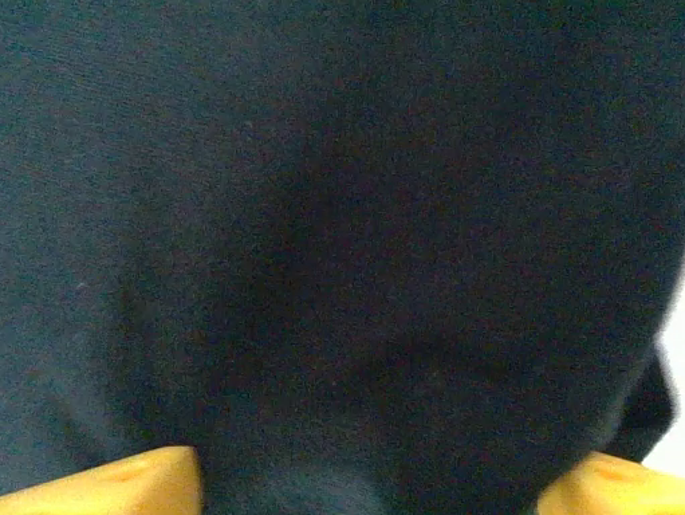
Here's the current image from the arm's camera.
Q1. Is it the surface at column 339, row 58 or the surface at column 47, row 449 that's farther from the camera? Reply in plain English.
A1. That's the surface at column 47, row 449.

Q2. How far are the surface at column 339, row 58 and the surface at column 303, row 97 from each other in mm? Reply in plain English.
A2. Just about 9 mm.

Q3. Check: the surface at column 262, row 514 nearer than 200 mm to camera? Write 1 for yes and 0 for no.
A3. 1

Q4. How far off is the surface at column 47, row 449 from the surface at column 262, row 514 in mm? Reply in plain English.
A4. Roughly 53 mm.

Q5. Based on this photo, what's the distance between the surface at column 561, row 126 and the surface at column 357, row 436 in mm? Reply in plain English.
A5. My estimate is 64 mm.

Q6. Along the viewing direction, how far away is the surface at column 561, row 126 in mm? Reply in plain English.
A6. Roughly 84 mm from the viewpoint.

Q7. What depth does the camera see the surface at column 357, row 436 at in mm? Reply in plain English.
A7. It's 95 mm away.

